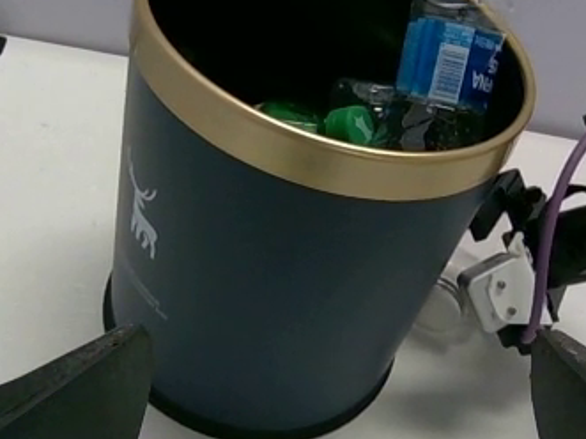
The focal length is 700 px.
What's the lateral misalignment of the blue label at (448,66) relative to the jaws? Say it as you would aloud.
right by five centimetres
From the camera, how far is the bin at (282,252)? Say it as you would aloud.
thirty-four centimetres
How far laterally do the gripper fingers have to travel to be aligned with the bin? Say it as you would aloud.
left by three centimetres
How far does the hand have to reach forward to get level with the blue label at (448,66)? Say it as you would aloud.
twenty-five centimetres
